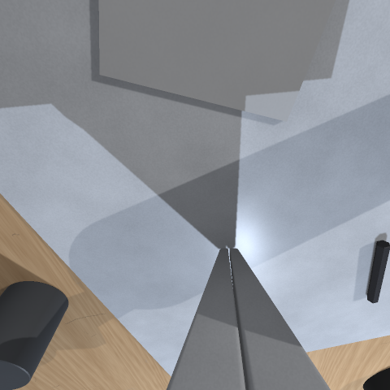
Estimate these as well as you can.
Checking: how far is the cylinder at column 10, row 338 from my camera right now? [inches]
Its depth is about 4.6 in.
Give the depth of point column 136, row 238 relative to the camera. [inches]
Depth: 4.8 in.
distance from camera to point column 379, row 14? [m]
Looks like 0.071 m.
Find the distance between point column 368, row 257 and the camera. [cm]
Maybe 13.2 cm.
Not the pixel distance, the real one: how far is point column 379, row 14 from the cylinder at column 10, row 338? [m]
Best guess: 0.208 m.
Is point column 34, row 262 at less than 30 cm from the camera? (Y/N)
Y.
